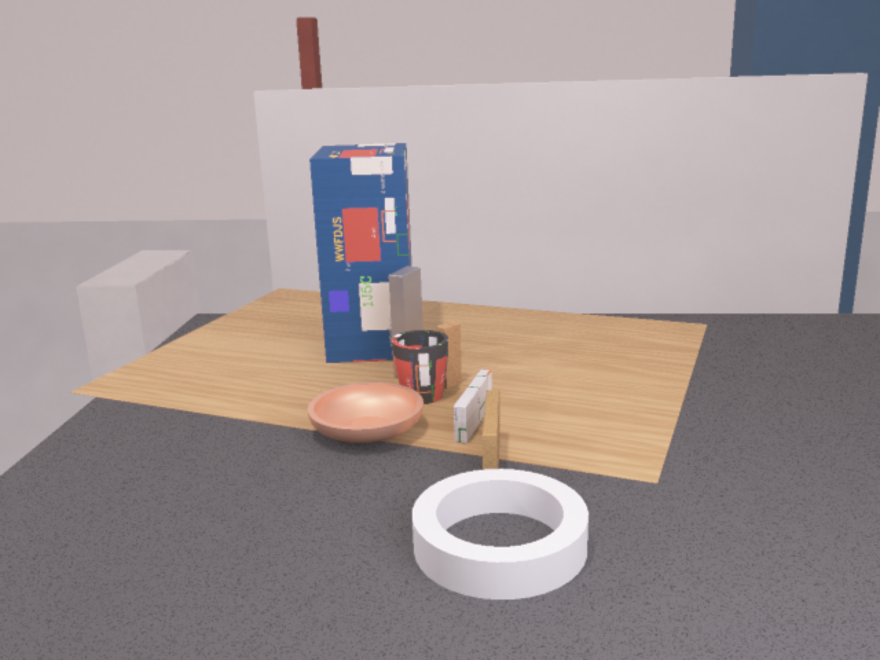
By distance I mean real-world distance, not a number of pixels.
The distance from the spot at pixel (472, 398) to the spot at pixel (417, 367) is 6.9 centimetres.
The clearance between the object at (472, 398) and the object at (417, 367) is 3.0 centimetres.
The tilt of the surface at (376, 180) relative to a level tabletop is 90°.
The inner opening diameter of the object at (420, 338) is 4.0 centimetres.
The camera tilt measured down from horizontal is 19°.
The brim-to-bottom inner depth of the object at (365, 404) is 2.0 centimetres.
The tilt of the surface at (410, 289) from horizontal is 90°.
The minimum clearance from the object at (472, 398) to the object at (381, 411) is 2.8 centimetres.
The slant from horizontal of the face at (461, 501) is 90°.
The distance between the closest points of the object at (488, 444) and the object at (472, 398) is 1.2 centimetres.
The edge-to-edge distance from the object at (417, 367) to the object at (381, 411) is 1.1 centimetres.
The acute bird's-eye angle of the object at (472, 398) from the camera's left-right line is 72°.
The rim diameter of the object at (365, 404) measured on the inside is 8.0 centimetres.
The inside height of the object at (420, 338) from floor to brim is 5.0 centimetres.
